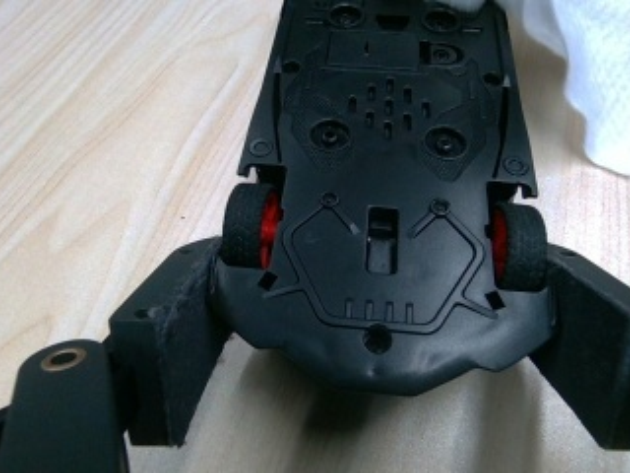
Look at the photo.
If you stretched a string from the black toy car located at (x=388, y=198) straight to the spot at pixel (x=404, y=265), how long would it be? Roughly 0.6in
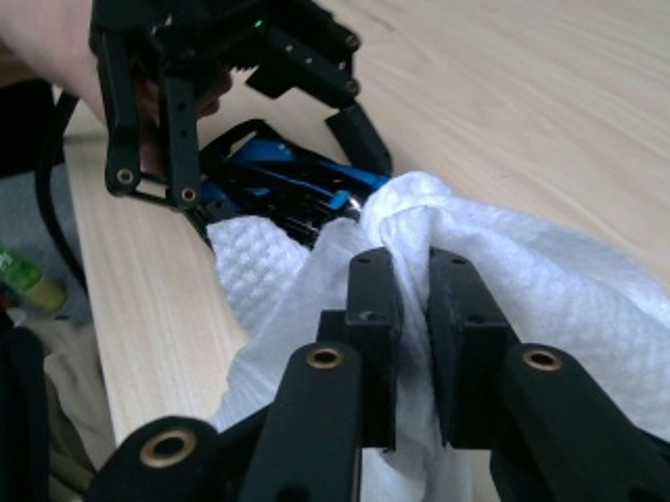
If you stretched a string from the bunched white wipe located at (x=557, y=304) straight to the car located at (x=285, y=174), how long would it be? Roughly 5.8in
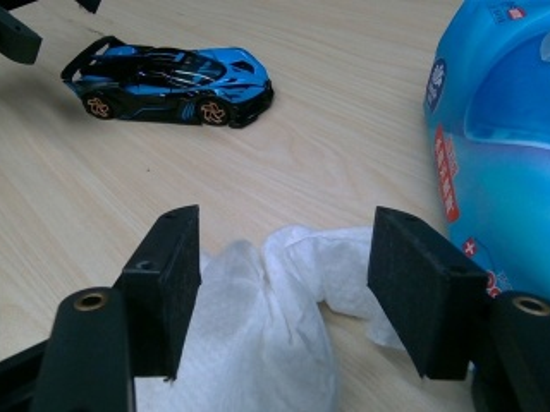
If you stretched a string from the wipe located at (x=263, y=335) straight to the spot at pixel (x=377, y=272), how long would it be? Roughly 2.8in
